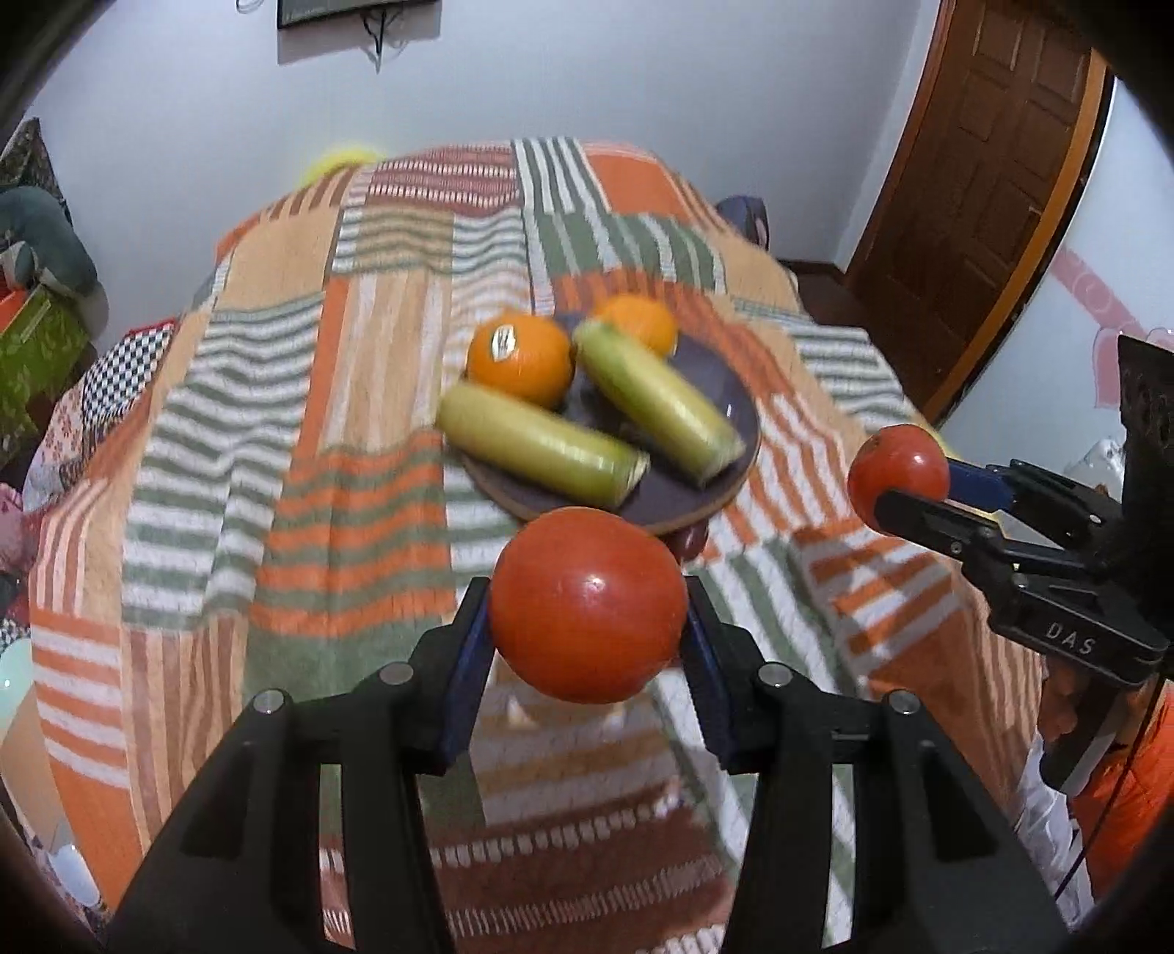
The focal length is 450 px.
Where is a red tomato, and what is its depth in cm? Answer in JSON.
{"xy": [587, 602], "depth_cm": 9.3}
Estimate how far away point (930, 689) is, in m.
0.179
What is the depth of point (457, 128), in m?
0.905
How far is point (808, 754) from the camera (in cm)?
5.4
